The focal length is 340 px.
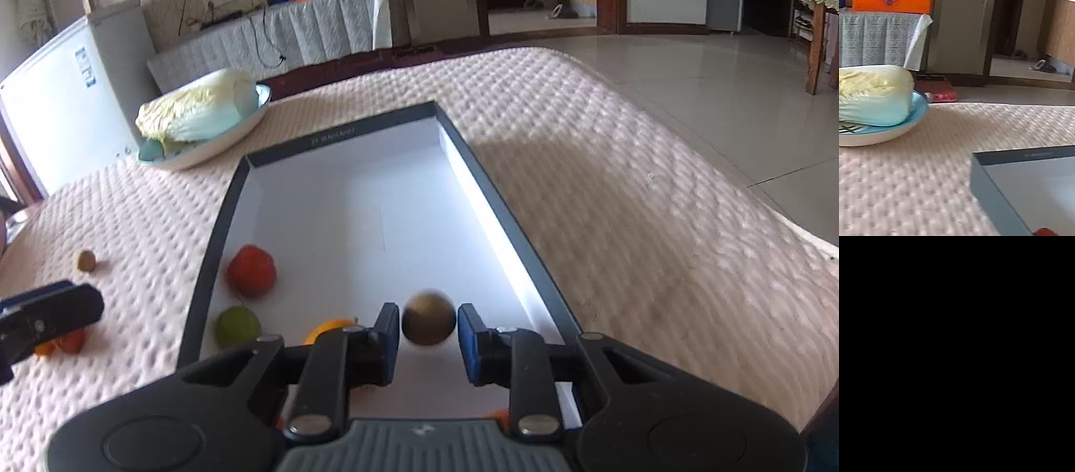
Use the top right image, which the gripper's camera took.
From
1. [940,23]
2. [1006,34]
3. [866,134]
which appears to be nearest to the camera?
[866,134]

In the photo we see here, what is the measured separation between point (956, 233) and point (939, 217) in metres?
0.027

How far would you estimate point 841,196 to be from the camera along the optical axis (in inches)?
12.74

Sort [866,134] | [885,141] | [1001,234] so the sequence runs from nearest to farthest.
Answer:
1. [1001,234]
2. [866,134]
3. [885,141]

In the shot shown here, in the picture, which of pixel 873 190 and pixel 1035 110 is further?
pixel 1035 110

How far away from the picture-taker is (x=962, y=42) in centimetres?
222.4

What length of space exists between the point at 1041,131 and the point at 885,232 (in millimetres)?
330

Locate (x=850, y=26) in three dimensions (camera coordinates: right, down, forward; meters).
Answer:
(-0.545, -0.476, 1.622)

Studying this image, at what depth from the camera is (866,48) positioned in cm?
169.4

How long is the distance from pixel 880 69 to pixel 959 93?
1744 mm

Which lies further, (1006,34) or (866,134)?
(1006,34)

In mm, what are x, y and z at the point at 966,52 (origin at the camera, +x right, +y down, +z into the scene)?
(58, -443, 2259)

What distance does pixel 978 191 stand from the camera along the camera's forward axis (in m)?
0.330

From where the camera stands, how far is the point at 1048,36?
346.7 cm

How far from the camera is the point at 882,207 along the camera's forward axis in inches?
12.33

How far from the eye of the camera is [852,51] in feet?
5.505

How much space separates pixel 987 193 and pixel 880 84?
0.216 metres

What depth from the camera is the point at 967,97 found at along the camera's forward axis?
7.086 feet

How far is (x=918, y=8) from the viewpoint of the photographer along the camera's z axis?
5.524ft

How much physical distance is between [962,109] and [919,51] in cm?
124.5

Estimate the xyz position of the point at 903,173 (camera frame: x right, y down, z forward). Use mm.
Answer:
(-61, 61, 374)

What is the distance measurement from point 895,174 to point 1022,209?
14.5 cm

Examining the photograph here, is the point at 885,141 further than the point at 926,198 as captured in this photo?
Yes
